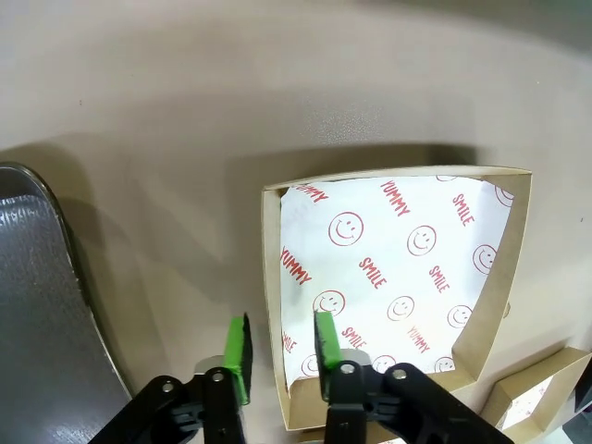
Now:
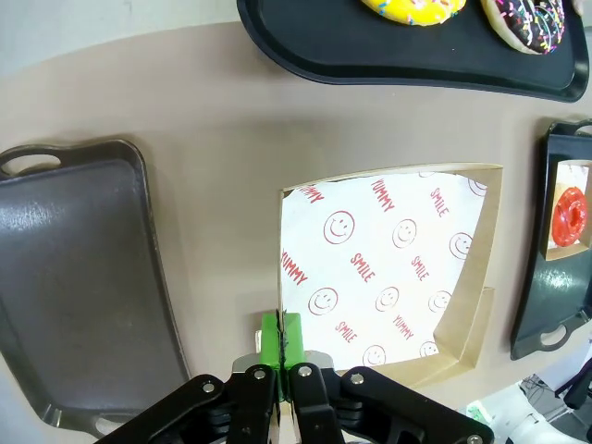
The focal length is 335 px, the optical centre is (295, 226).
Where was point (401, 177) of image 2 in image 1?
moved
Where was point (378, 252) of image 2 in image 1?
moved
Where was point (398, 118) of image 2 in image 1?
[542, 123]
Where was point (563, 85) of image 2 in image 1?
out of view
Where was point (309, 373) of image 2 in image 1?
on the gripper
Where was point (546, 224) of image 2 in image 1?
out of view
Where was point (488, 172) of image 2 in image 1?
moved
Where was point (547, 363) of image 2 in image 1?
out of view
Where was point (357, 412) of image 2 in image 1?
on the gripper
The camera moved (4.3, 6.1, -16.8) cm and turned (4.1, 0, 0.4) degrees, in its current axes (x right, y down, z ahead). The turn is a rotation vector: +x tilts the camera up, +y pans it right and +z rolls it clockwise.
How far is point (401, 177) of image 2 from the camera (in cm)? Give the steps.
In image 1: it moved, so can't triangulate
Estimated depth ≈ 16.1 cm
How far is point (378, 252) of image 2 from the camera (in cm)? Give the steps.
In image 1: it moved, so can't triangulate
Estimated depth ≈ 17.4 cm
